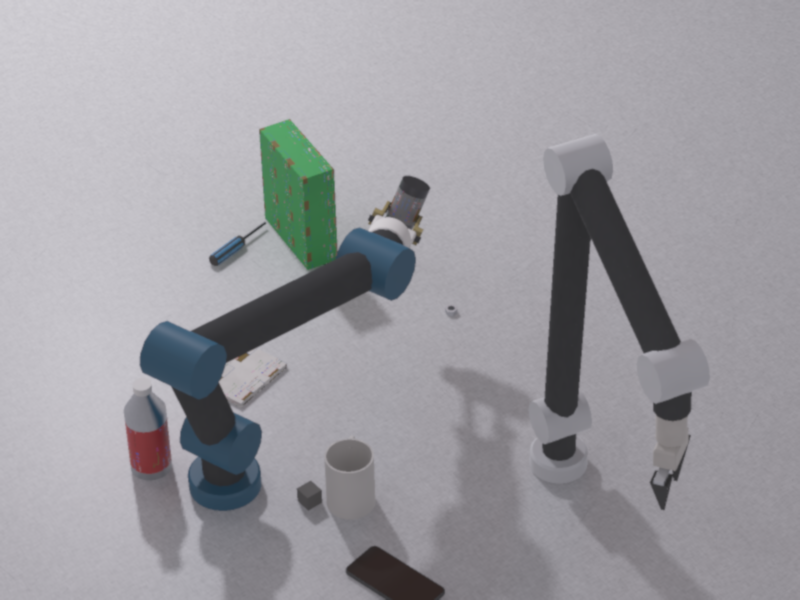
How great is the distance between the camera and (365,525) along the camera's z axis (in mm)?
3848

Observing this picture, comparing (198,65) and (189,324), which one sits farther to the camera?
(198,65)

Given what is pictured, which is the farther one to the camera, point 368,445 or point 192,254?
point 192,254

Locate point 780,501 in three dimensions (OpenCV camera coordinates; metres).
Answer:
(0.606, 0.321, 3.874)

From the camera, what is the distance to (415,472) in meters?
3.936

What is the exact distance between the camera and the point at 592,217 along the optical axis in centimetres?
346.2

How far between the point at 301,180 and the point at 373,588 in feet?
2.649

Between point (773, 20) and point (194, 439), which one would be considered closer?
point (194, 439)

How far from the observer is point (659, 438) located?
3460 millimetres

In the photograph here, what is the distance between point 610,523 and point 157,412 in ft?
2.421

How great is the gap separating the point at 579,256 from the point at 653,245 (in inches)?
30.87

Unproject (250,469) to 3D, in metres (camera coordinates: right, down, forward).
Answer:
(-0.240, 0.272, 3.898)

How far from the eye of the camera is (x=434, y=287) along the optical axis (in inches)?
168.71

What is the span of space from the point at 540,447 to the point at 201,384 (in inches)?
23.96

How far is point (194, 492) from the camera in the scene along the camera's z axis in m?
3.876

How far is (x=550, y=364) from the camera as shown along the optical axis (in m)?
3.772

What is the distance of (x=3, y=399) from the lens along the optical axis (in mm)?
4084
